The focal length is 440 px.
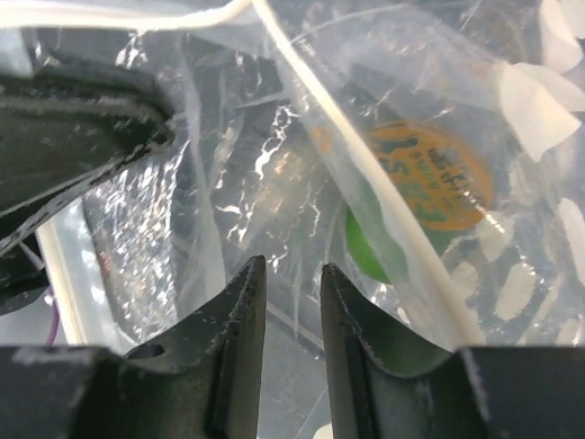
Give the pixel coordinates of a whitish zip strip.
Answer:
[302,63]

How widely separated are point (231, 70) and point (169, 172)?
0.101 meters

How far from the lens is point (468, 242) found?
10.98 inches

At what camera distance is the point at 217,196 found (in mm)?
363

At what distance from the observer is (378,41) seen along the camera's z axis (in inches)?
11.03

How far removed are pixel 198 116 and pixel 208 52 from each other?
4.9 centimetres

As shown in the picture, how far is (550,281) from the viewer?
0.893ft

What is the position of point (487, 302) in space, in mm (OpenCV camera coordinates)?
(125, 53, 281)

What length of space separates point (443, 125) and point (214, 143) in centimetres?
17.4

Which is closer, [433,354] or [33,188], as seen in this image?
[433,354]

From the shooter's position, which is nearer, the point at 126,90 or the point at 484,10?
the point at 126,90

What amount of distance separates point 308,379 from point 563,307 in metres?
0.205

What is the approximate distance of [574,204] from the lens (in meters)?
0.264

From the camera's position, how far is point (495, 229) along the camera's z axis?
274mm

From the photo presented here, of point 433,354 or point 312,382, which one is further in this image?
point 312,382

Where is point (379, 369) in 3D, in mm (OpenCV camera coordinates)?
(13, 22, 64)

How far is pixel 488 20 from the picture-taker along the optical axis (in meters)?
0.253

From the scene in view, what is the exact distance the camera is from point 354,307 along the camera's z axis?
101mm
